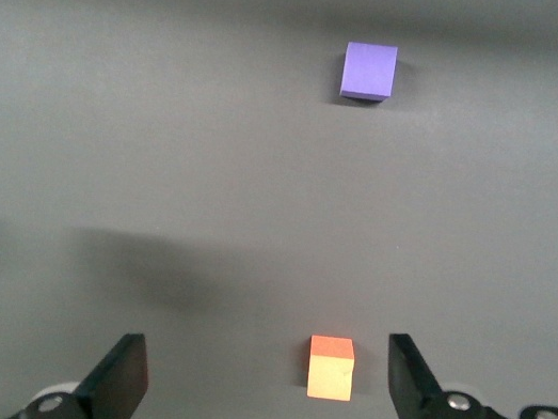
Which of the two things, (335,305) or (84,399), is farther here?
(335,305)

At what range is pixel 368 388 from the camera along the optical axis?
2.057ft

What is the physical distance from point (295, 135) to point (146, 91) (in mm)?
225

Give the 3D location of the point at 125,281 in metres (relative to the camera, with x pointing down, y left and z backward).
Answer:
(0.112, 0.238, -0.644)

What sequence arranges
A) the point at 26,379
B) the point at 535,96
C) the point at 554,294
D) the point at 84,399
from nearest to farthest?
the point at 84,399 → the point at 535,96 → the point at 554,294 → the point at 26,379

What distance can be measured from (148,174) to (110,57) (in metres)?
0.178

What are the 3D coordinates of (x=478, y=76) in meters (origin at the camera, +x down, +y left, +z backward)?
(-0.180, -0.270, -0.546)

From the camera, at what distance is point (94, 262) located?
0.645m

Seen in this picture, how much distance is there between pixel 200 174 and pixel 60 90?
0.244 metres

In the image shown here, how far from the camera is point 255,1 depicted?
0.563 m

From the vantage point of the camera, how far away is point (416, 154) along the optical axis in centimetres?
57.0

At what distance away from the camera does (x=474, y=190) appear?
0.569 metres

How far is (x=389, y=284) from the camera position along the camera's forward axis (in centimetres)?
60.1

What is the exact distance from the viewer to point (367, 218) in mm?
590

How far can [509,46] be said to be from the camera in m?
0.536

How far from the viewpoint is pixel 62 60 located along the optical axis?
60.4 centimetres

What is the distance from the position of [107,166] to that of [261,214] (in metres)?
0.244

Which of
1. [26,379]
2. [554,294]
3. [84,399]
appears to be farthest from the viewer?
[26,379]

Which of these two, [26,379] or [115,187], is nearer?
[115,187]

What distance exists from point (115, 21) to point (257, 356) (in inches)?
21.11

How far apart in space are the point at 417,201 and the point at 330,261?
0.496 ft

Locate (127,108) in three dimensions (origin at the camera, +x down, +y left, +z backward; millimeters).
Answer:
(-148, 221, -604)
